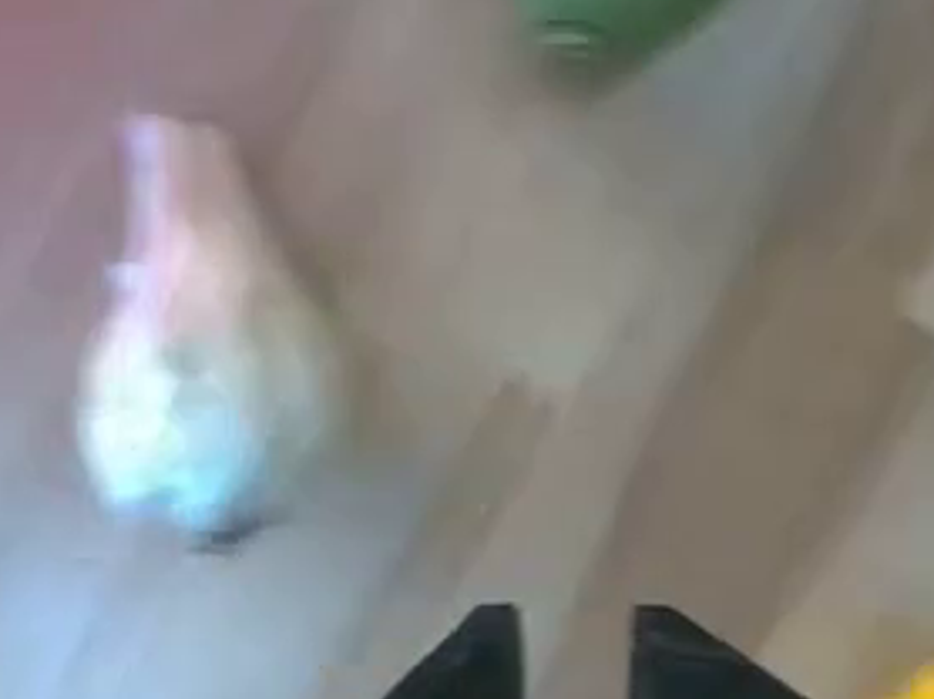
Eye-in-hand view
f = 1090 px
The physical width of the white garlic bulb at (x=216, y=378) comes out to 0.035m.
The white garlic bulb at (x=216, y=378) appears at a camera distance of 0.155m.
